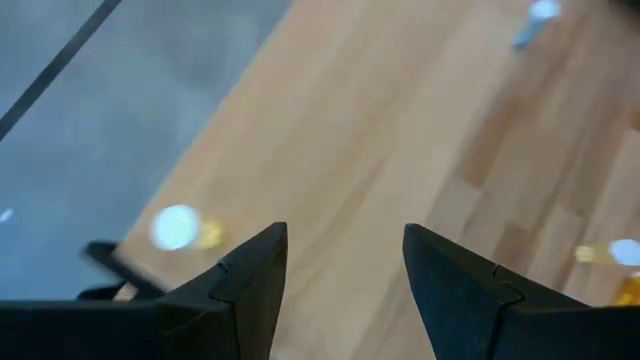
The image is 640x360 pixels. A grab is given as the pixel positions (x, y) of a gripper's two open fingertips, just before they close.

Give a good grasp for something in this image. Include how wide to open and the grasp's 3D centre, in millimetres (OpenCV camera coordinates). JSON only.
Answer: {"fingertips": [[184, 267], [205, 199]], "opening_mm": 48, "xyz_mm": [-88, 35, 224]}

